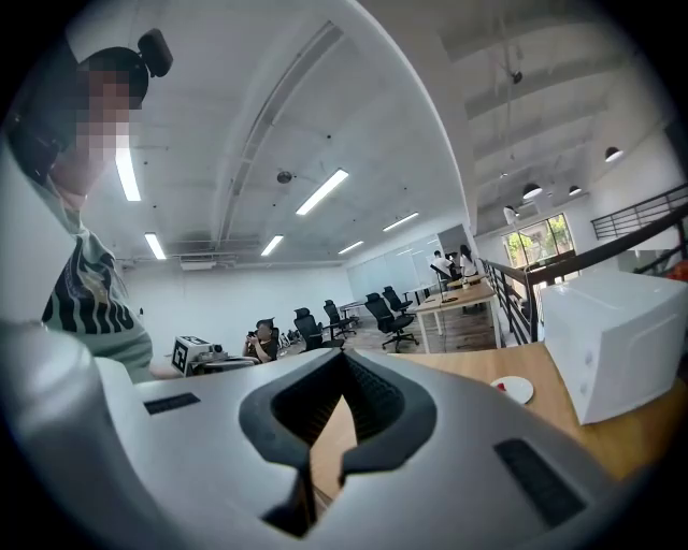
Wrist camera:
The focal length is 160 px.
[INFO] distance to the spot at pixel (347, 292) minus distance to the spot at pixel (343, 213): 7.0 feet
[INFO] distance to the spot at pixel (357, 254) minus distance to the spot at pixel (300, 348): 7.5 feet
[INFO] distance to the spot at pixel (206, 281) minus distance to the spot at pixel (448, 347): 6.7 feet
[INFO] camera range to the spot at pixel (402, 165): 10.7 feet
